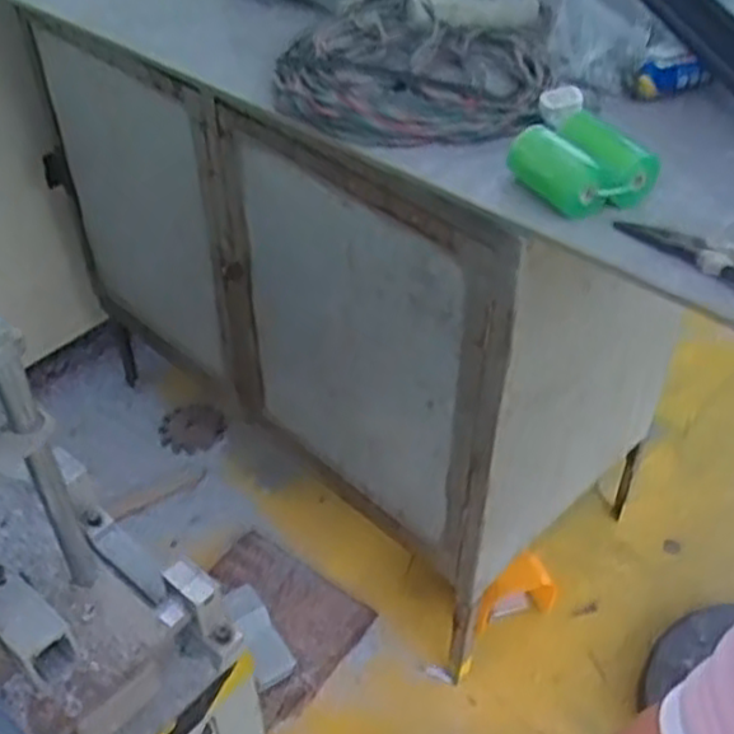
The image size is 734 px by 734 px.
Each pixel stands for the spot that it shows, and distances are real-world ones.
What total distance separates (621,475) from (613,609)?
28.2cm

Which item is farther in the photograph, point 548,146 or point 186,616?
point 548,146

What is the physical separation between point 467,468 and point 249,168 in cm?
49.5

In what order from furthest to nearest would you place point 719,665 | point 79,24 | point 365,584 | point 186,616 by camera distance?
point 365,584 → point 79,24 → point 186,616 → point 719,665

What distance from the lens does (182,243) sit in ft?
4.895

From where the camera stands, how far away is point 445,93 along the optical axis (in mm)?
1056

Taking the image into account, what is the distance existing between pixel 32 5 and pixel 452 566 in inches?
39.93

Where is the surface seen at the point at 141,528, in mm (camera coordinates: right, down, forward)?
(-447, 322, 1800)

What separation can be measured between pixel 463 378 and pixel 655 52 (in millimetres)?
467

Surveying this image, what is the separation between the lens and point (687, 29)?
108.2 cm

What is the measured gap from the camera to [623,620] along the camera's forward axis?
169.1 cm

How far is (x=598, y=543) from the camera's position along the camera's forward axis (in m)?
1.745

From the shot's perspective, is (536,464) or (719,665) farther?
(536,464)

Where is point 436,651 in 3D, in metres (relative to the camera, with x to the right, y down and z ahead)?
(0.147, 0.600, 1.885)

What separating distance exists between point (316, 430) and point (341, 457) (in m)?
0.060

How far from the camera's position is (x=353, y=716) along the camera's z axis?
1.535 m

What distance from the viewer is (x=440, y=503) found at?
130.0 cm

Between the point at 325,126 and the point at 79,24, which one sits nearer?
the point at 325,126

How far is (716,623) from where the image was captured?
161.6cm

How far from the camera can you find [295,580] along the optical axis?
170.0 cm

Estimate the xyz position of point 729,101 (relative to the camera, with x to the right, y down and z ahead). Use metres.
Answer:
(0.427, -0.313, 1.060)

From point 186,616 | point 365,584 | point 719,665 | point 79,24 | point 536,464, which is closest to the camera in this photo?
point 719,665

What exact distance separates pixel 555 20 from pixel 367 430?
62.7cm
